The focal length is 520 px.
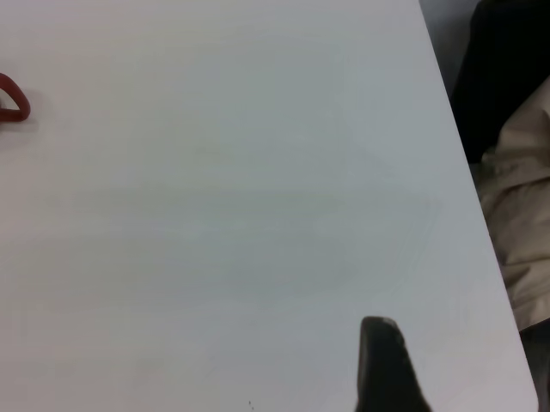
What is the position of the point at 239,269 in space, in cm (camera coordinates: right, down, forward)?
(-2.8, 5.4, 47.1)

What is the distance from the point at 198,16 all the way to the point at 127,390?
43.6 cm

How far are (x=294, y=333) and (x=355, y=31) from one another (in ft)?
1.27

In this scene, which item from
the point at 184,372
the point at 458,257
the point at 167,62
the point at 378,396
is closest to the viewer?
the point at 378,396

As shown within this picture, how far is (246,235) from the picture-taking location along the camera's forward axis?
19.26 inches

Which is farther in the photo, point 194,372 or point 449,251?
point 449,251

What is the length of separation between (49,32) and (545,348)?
0.80m

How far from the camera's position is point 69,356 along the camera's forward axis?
421 mm

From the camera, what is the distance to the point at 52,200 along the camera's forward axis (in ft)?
1.61

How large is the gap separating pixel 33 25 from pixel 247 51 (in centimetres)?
24.4

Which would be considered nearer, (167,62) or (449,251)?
(449,251)

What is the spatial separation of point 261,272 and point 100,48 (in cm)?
32.4

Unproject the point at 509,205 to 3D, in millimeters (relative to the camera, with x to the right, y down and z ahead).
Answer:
(390, -8, 862)

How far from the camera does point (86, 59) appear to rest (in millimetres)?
582

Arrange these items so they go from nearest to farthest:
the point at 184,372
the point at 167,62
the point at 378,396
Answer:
1. the point at 378,396
2. the point at 184,372
3. the point at 167,62

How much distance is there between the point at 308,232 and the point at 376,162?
0.11 m

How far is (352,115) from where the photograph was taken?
57.5 centimetres

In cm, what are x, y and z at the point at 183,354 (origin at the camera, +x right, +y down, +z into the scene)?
(-7.1, 11.8, 42.9)

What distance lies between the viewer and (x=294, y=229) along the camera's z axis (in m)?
0.50

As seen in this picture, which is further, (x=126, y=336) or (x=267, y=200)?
(x=267, y=200)

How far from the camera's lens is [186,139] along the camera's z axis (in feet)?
1.77

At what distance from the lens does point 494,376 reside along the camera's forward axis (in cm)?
44.3

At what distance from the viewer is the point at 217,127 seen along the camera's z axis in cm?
55.1
